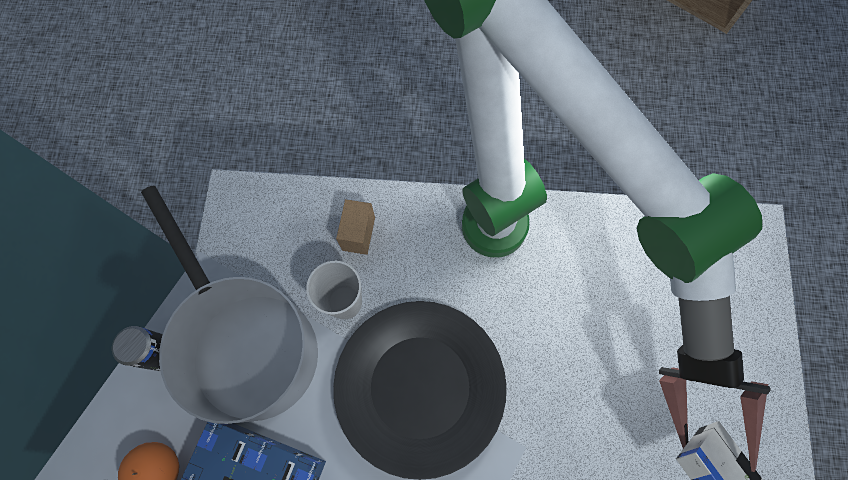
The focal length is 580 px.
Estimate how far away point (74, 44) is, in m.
2.089
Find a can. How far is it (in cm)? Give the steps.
Position in the image: (137, 348)
Edge pixels: (113, 342), (158, 350)
Size in pixels = sqrt((158 - 113)**2 + (350 - 342)**2) = 46 px
Real size ~ 5.8 cm
Distance = focal length * real size / size in pixels = 580 * 5.8 / 46 = 73.1 cm
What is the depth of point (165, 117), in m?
1.996
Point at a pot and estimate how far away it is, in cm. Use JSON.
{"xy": [232, 342], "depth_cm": 91.2}
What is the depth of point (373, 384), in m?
0.890
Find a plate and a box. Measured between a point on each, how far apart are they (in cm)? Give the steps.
Plate: at (419, 390), depth ~ 88.7 cm
Box: at (356, 227), depth ~ 90.1 cm
Gap in the image plane ~ 26.7 cm
Depth gap = 90.1 - 88.7 = 1.4 cm
Straight-line distance = sqrt(gap in the image plane**2 + depth gap**2) = sqrt(26.7**2 + 1.4**2) = 26.7 cm
